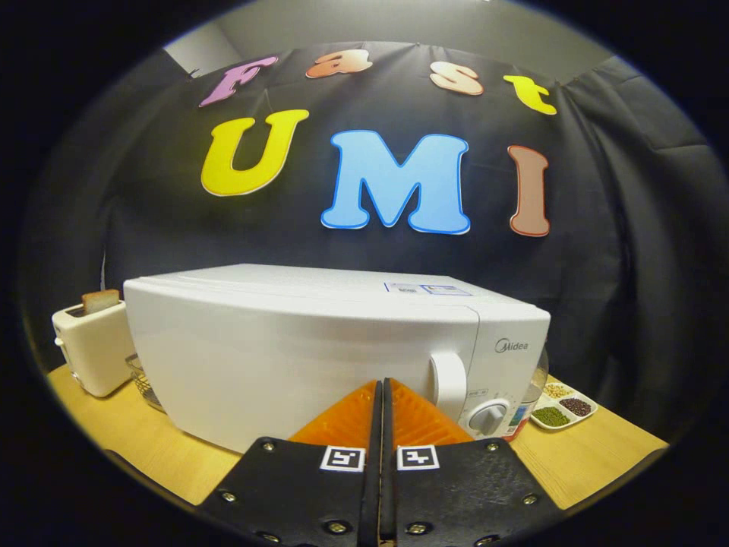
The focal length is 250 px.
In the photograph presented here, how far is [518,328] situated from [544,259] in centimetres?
53.6

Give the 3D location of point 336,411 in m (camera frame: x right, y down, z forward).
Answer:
(-0.016, 0.077, 0.104)

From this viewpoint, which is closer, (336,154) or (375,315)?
(375,315)

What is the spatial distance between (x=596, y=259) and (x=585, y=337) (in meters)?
0.28

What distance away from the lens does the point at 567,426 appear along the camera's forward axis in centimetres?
22.0

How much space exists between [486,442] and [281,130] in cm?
73.8

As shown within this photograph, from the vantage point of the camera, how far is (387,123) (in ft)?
1.70

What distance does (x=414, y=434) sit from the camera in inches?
3.23

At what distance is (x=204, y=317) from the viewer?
0.499 ft

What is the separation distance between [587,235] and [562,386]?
0.50 metres

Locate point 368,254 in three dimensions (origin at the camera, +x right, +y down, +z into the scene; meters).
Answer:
(0.009, -0.048, 0.538)

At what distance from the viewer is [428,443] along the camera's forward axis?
0.243 feet

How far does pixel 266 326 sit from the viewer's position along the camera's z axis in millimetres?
152

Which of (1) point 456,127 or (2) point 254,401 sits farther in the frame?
(1) point 456,127

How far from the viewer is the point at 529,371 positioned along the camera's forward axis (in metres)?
0.16

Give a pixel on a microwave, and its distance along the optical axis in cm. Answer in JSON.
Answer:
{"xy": [318, 349], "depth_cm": 15.3}

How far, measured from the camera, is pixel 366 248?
0.54 meters

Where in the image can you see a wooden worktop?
[583, 455]
